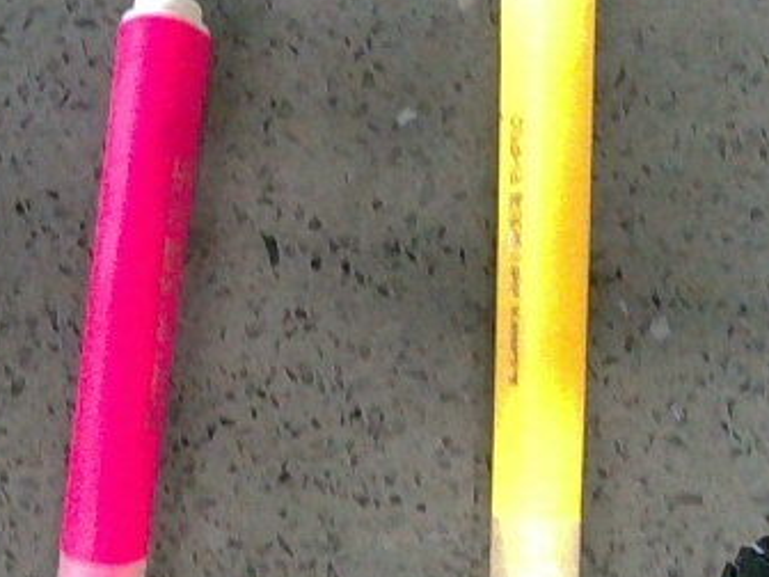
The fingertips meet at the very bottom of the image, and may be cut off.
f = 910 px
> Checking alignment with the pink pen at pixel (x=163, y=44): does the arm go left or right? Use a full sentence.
Relative to my fingers, the pink pen is on my left.
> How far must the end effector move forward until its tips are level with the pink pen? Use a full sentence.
In the gripper's forward direction, the gap from the tips to the pink pen measures 80 mm.
